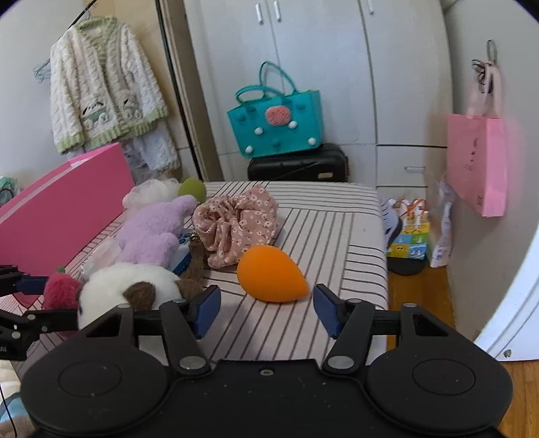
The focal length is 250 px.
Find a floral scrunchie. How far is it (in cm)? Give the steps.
Location: (235, 226)
Edges: (201, 240), (277, 209)
Apparent span = √((277 - 201)² + (240 - 209)²) = 82 px
Real span ≈ 7.8 cm
Distance from the camera = focal length × real span / apparent span = 250 × 7.8 / 82 = 23.8 cm
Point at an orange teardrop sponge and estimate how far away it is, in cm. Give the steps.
Location: (269, 278)
Edges: (245, 252), (295, 302)
Apparent span = √((295 - 245)² + (302 - 252)²) = 71 px
Real span ≈ 5.1 cm
Distance from the camera = focal length × real span / apparent span = 250 × 5.1 / 71 = 18.0 cm
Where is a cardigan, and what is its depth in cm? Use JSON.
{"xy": [104, 91], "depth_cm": 78.2}
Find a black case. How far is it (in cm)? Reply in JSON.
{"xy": [298, 165], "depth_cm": 81.5}
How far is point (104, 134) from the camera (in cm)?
83.6
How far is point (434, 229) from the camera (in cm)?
88.9
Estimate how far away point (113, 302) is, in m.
0.109
